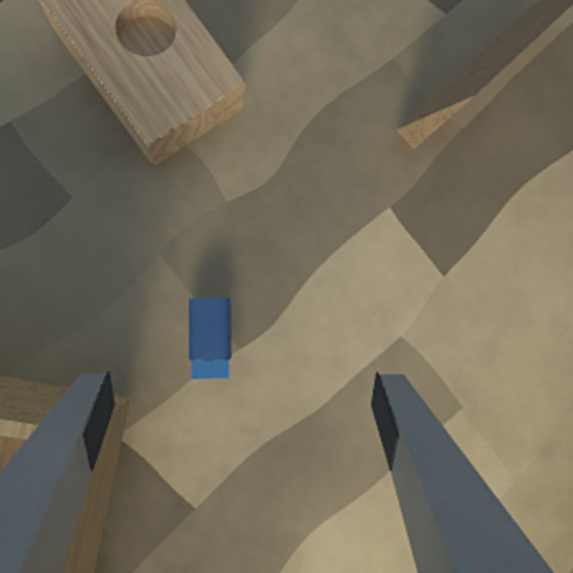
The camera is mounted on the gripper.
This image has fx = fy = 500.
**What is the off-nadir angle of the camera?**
roughly 11°

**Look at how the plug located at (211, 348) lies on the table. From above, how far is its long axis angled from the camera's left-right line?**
roughly 88°

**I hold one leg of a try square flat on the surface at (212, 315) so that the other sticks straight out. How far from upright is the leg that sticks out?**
roughly 2°

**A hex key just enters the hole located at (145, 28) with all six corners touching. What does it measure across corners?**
roughly 3 cm

